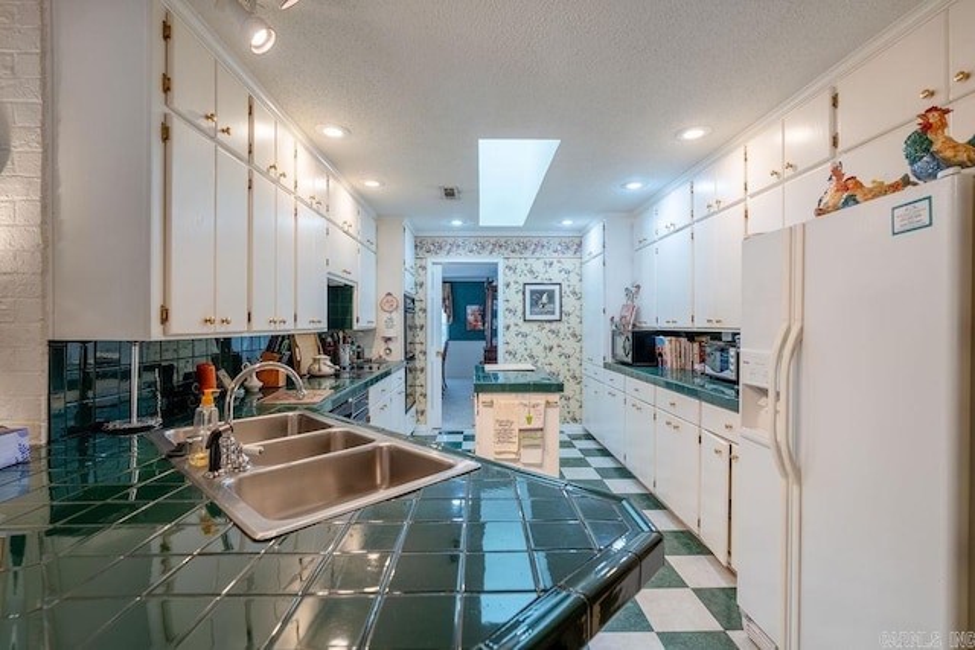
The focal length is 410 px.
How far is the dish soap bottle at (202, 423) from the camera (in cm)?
132.7
